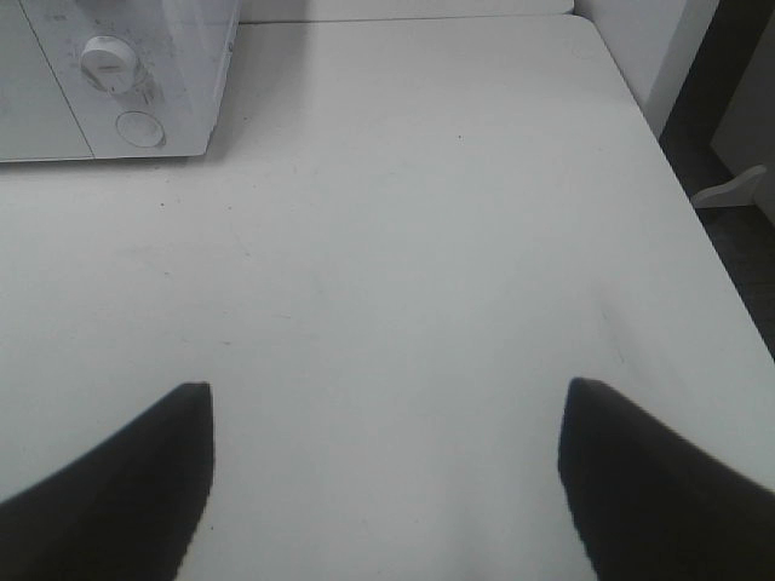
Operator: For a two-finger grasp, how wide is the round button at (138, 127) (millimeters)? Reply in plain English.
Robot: Measured across, the round button at (138, 127) comes to 36 millimeters.
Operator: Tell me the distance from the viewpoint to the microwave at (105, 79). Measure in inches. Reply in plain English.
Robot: The microwave at (105, 79) appears at a camera distance of 17.3 inches.
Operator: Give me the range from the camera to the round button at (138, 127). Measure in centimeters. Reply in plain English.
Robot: The round button at (138, 127) appears at a camera distance of 49.2 centimeters.
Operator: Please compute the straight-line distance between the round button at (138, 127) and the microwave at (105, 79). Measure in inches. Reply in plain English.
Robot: Going straight from the round button at (138, 127) to the microwave at (105, 79) covers 2.3 inches.
